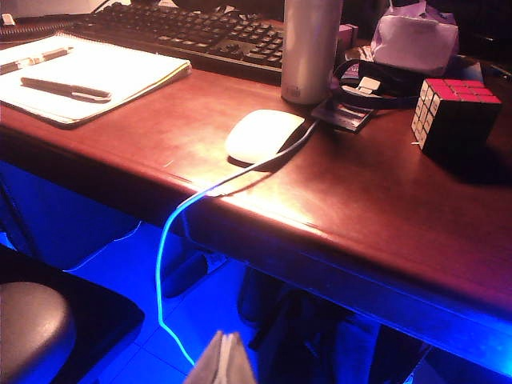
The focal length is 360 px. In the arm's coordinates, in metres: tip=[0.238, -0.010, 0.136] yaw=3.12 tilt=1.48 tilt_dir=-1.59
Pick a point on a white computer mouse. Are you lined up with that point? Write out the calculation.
White computer mouse: at (263, 134)
Spot straight below the gripper: below the image
Gap right in the image ≈ 0.006 m
Gap up in the image ≈ 0.282 m
Image right, in the arm's axes = (cos(yaw), sin(yaw)) = (cos(3.12), sin(3.12)) = (-1.000, 0.022)
Image up, in the arm's axes = (-sin(yaw), cos(yaw)) = (-0.022, -1.000)
Move = gap right × image right + gap up × image up = 0.006 × (-1.000, 0.022) + 0.282 × (-0.022, -1.000) = (-0.012, -0.282) m
Goal = tip + move = (0.238, -0.010) + (-0.012, -0.282) = (0.226, -0.292) m
Length of the move = √((-0.012)² + (-0.282)²) = 0.282 m
Lined up (within 0.02 m)? 0.282 ≥ 0.02, so no
